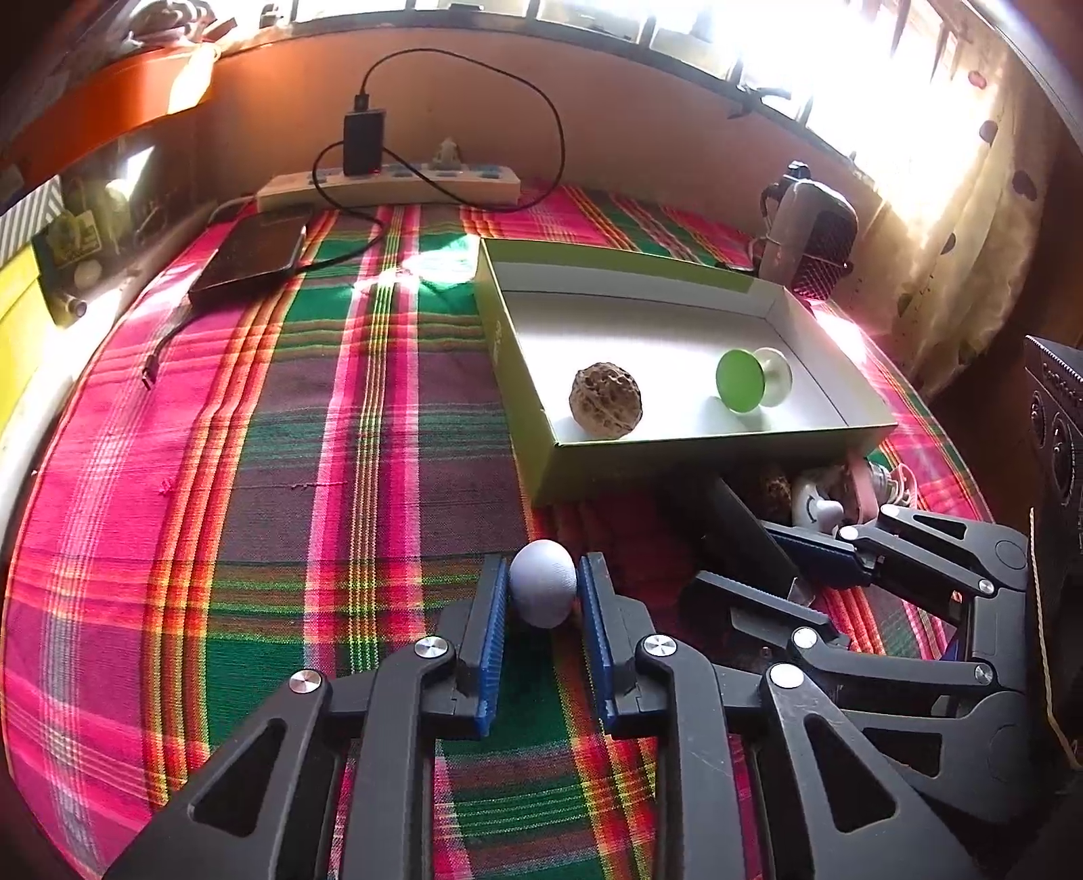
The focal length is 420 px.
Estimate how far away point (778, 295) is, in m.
0.276
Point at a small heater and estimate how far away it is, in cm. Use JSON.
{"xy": [810, 236], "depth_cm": 27.8}
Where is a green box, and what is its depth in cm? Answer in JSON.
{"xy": [558, 310], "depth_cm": 22.8}
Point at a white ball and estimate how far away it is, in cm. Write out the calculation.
Location: (543, 569)
Edge pixels: (542, 539), (542, 627)
Size in pixels = 627 - 539 = 88 px
Physical size: about 2.5 cm
Distance = focal length * physical size / size in pixels = 420 * 2.5 / 88 = 11.9 cm
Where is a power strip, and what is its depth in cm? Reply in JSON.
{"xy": [482, 185], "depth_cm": 32.2}
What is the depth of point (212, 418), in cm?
13.9
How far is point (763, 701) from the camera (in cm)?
6.1
